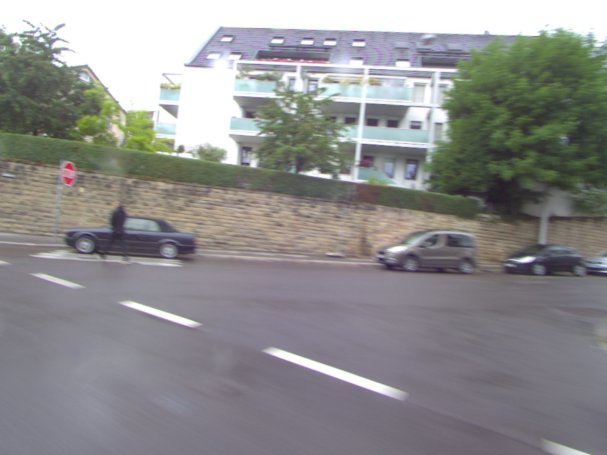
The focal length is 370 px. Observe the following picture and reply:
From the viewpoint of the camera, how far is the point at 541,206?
84.2 feet

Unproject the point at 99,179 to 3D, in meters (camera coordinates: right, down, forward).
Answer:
(-9.13, -2.08, 16.58)

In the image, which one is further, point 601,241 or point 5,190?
point 601,241

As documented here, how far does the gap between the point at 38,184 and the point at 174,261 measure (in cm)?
836

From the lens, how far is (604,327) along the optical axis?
27.5 ft

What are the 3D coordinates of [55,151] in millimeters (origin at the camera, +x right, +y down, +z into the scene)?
(-10928, -3225, 16331)

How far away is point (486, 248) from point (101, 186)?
68.2 ft

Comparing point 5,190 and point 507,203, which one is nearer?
point 5,190

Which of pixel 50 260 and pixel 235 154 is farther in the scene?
pixel 235 154

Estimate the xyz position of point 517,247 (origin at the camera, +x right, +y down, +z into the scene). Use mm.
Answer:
(12872, 1133, 22847)

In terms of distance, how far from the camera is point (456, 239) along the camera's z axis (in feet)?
52.8

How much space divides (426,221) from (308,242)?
7.06 metres

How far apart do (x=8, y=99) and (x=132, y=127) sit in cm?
504

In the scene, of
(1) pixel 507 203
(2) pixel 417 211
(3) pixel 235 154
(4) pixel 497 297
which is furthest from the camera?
(3) pixel 235 154

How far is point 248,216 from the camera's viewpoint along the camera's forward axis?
723 inches

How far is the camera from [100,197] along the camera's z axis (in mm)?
16549

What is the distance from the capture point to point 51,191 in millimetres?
15996

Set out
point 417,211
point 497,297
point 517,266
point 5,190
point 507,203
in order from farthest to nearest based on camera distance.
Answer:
1. point 507,203
2. point 417,211
3. point 517,266
4. point 5,190
5. point 497,297

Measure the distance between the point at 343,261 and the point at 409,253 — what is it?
3172 millimetres

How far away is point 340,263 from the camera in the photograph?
16557mm

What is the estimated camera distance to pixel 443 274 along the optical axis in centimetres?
1523

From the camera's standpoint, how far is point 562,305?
10.4 metres

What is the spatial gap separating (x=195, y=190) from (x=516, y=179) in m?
20.2
